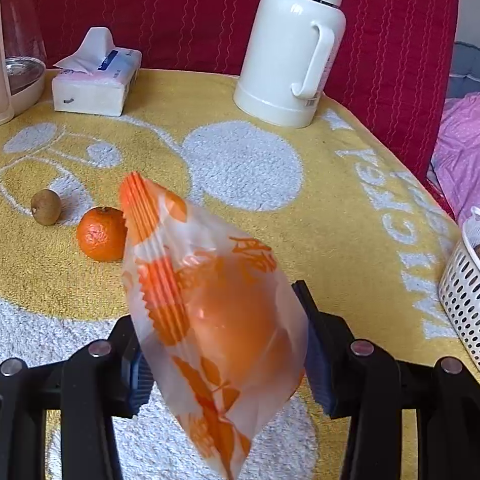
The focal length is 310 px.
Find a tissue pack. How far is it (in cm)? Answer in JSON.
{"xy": [96, 79], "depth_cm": 31.2}
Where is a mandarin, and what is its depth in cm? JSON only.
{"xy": [101, 233], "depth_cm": 18.7}
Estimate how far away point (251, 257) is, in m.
0.086
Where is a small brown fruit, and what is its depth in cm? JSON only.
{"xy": [47, 206], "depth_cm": 20.3}
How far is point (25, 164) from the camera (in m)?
0.242
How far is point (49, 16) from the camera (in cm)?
56.3
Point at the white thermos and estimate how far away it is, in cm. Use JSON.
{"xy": [296, 42], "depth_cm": 33.6}
